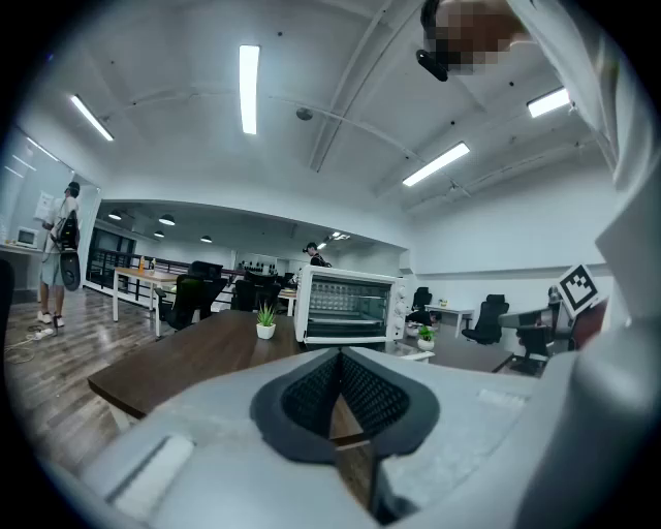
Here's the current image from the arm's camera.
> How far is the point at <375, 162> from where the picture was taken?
8.7 feet
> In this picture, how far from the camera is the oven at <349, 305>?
2.6 feet
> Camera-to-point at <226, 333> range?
1.5 feet
